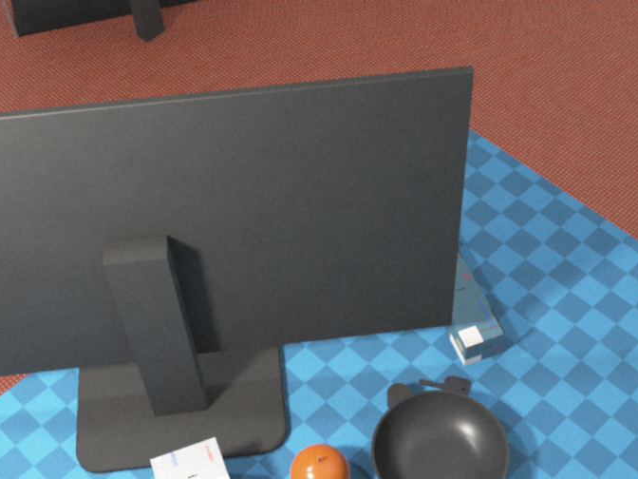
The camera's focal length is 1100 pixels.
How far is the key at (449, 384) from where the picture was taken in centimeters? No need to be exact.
Its depth is about 118 centimetres.
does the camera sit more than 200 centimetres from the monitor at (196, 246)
no
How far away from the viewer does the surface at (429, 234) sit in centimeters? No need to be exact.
Its depth is about 101 centimetres.
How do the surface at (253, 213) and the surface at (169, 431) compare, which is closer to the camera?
The surface at (253, 213), by the look of it.
